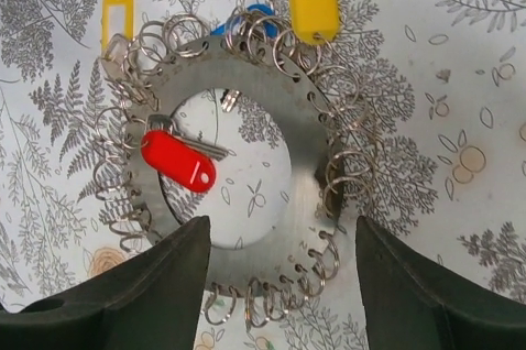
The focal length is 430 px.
**Question:** Sliding the camera sideways to centre the red tag at (166, 153), which way should it move, right or left?
**Answer:** Left.

**Question:** With the camera turning rightward, would whatever is at the centre of the current view leave the shot later or earlier than the red tag at (166, 153)?
**Answer:** Later.

